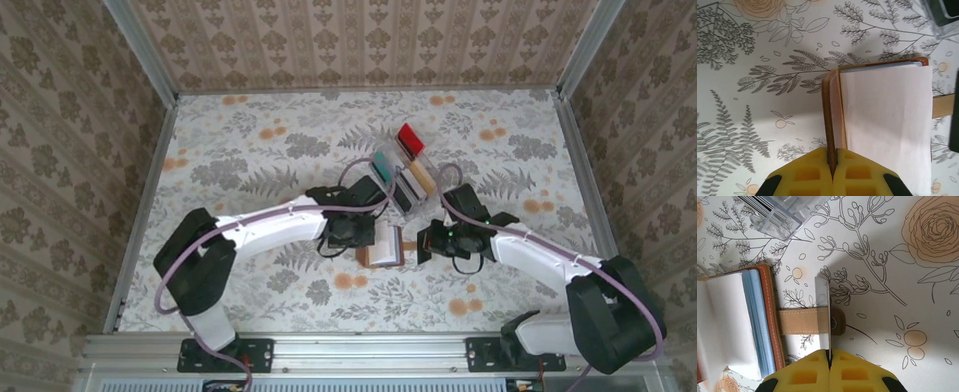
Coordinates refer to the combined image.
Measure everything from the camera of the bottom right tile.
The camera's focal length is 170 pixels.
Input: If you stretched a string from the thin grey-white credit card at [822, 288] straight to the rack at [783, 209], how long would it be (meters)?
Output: Approx. 0.056 meters.
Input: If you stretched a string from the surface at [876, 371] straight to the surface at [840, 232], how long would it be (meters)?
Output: Approx. 0.086 meters.
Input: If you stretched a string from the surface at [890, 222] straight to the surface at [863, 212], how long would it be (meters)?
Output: Approx. 0.017 meters.
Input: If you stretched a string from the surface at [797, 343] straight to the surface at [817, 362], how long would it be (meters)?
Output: Approx. 0.073 meters.
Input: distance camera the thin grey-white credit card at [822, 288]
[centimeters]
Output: Approx. 12.1 centimeters.
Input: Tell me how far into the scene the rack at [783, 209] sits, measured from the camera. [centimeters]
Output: Approx. 9.7 centimeters.
